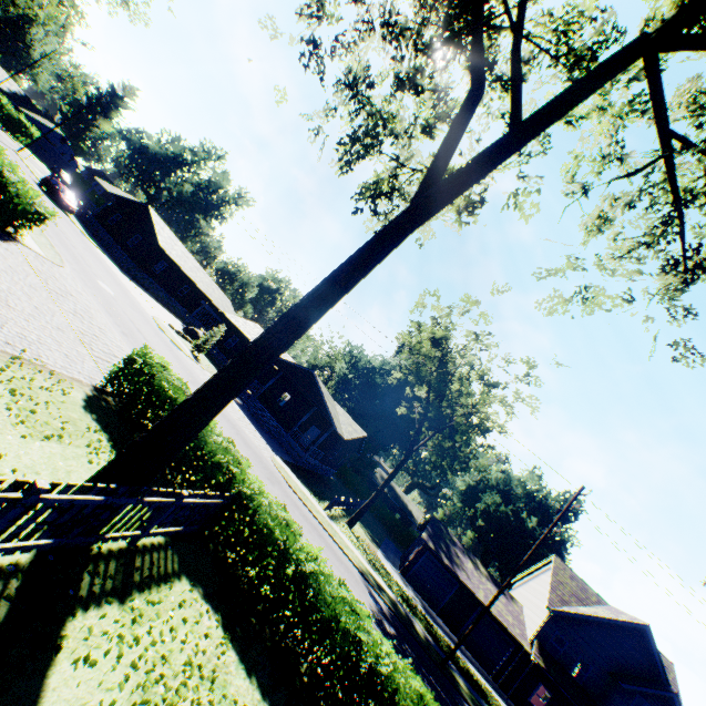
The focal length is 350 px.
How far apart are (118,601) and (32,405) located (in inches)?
183

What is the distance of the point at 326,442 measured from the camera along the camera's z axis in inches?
1411

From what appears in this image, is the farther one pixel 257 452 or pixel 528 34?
pixel 257 452

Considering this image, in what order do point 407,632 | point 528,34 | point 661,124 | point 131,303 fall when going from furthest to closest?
point 131,303, point 407,632, point 528,34, point 661,124

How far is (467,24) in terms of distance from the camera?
10.2 m

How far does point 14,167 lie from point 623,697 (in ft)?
160

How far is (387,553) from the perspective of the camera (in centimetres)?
3356

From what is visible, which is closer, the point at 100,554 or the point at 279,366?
the point at 100,554

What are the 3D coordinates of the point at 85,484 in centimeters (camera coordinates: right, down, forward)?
(-360, 178, 478)

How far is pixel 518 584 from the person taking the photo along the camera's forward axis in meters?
36.7

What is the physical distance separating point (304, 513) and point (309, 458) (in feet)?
40.1

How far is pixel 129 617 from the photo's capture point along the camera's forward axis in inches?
214

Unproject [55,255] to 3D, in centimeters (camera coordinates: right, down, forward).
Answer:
(-1536, -504, 1838)

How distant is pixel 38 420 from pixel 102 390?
385 cm

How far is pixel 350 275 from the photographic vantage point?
22.4ft

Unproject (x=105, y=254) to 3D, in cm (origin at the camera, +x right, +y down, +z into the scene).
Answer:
(-2382, -951, 3424)

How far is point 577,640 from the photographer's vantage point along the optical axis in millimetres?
27343

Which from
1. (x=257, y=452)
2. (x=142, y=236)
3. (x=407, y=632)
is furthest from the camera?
(x=142, y=236)

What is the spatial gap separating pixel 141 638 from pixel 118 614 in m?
0.51

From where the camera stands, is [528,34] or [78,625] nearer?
[78,625]

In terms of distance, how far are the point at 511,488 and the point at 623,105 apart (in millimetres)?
69367

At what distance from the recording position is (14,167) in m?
16.7

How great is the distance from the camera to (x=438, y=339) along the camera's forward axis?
2790cm
